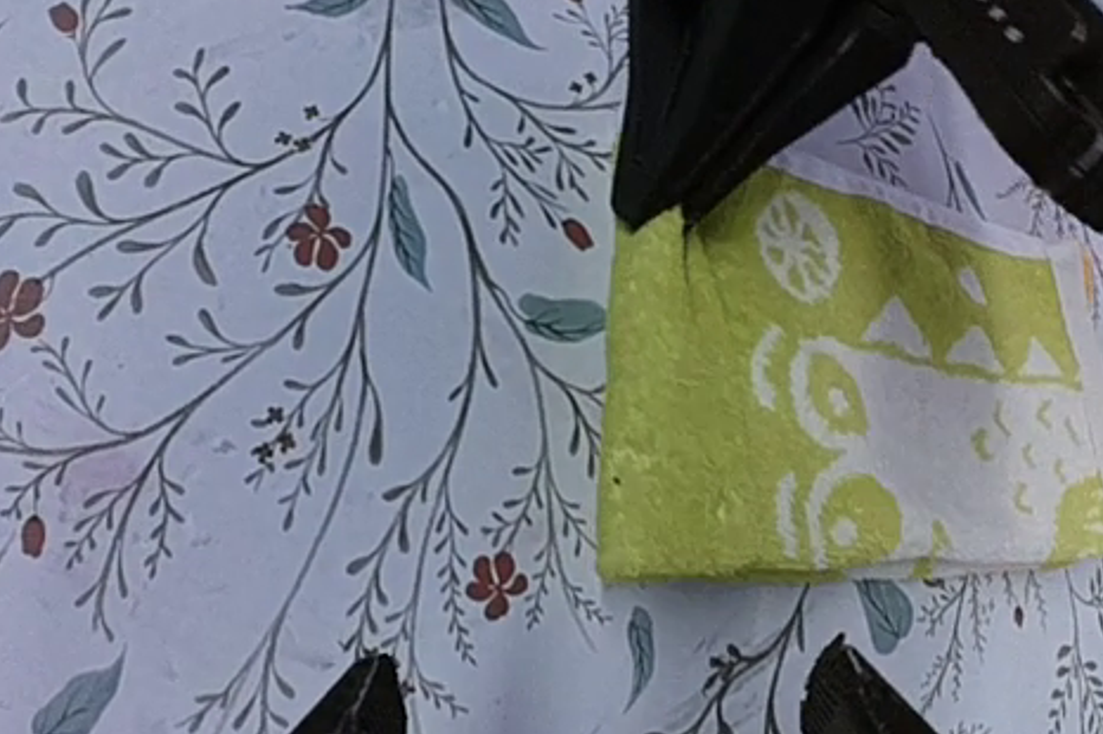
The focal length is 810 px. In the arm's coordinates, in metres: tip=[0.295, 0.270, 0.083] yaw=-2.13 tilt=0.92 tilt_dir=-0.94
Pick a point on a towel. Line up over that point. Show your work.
Towel: pixel (853, 403)
Spot straight below the gripper: (447, 652)
Error right in the image ≈ 0.104 m
Error up in the image ≈ 0.059 m
Image right, in the arm's axes = (cos(yaw), sin(yaw)) = (cos(-2.13), sin(-2.13)) = (-0.531, -0.848)
Image up, in the arm's axes = (-sin(yaw), cos(yaw)) = (0.848, -0.531)
Move = error right · image right + error up · image up = 0.104 · (-0.531, -0.848) + 0.059 · (0.848, -0.531) = (-0.005, -0.120) m
Goal = tip + move = (0.295, 0.270) + (-0.005, -0.120) = (0.290, 0.150) m
Length of the move = √((-0.005)² + (-0.120)²) = 0.120 m
Already lined up (within 0.02 m)? 0.120 ≥ 0.02, so no
